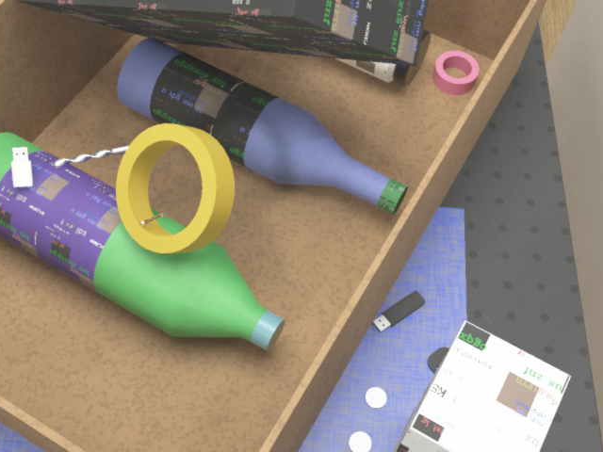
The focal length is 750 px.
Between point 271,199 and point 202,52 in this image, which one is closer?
point 271,199

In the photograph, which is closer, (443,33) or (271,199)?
(271,199)

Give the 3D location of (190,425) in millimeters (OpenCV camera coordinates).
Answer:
(-94, 169, 641)

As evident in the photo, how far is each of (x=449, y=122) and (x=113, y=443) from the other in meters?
0.47

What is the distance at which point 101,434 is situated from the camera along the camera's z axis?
2.083ft

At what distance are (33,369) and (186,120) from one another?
10.63 inches

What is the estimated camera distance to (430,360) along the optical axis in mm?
674

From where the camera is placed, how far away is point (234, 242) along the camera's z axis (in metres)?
0.73

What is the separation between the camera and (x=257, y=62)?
842 mm

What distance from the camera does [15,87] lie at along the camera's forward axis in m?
0.72

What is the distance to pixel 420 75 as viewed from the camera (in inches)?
33.06

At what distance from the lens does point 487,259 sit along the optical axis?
2.401 feet

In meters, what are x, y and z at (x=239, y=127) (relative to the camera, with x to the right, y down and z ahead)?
(-0.058, -0.093, 0.714)

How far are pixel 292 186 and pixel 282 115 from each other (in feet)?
0.27

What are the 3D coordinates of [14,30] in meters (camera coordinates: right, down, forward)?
(-0.258, -0.176, 0.678)

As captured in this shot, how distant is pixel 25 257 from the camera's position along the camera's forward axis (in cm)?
71.4

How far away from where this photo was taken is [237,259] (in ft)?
2.36

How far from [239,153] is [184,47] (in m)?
0.20

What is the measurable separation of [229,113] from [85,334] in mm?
244

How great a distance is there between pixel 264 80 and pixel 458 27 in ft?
0.74
